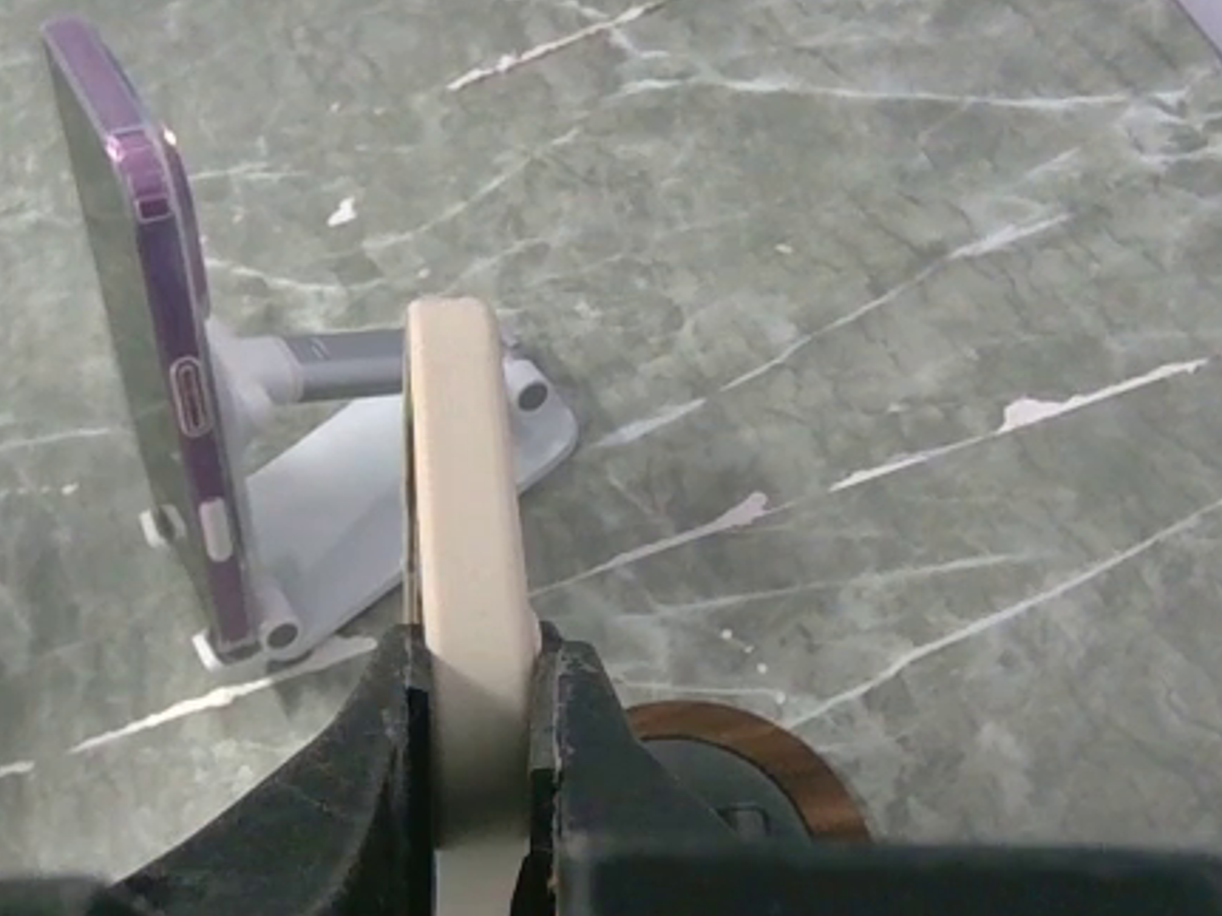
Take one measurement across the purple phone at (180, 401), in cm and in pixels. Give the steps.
Actual size ≈ 15.4 cm
Edges: (97, 34), (239, 657)
Size in pixels = √((239 - 97)² + (657 - 34)²) = 639 px
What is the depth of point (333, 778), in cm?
9.5
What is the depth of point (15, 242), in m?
0.51
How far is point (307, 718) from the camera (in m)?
0.34
